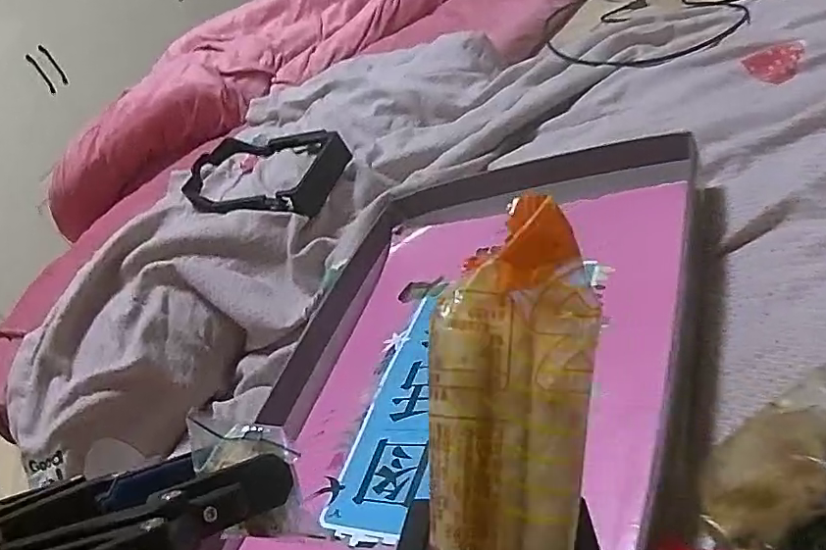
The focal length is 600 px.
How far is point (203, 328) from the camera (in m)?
0.429
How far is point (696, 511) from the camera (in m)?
0.210
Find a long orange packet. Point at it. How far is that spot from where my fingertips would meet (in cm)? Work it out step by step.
Where the fingertips would meet: at (505, 528), depth ≈ 12.9 cm
Long orange packet: at (508, 472), depth ≈ 9.3 cm
Ahead = object depth − fingertip depth = 9.3 − 12.9 = -3.6 cm
Right of the fingertips ≈ 0.0 cm
Down from the fingertips ≈ -1.9 cm
Distance = √(ahead² + right² + down²) = √((-3.6)² + 0.0² + (-1.9)²) = 4.1 cm
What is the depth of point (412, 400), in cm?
31.6
